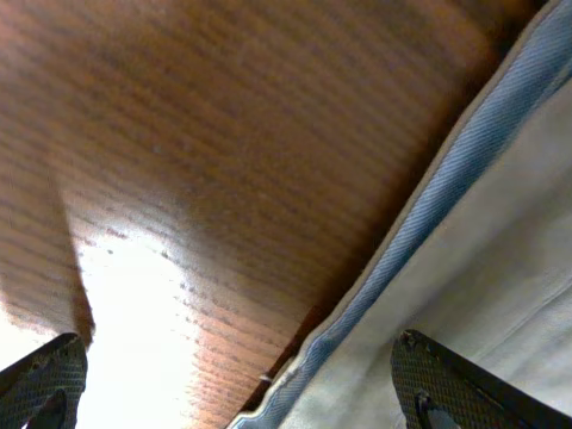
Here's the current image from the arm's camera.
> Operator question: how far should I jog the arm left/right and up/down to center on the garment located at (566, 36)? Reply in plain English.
The offset is 7.4 cm right and 7.0 cm up.
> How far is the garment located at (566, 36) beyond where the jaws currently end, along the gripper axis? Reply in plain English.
I'd say 2.5 cm.
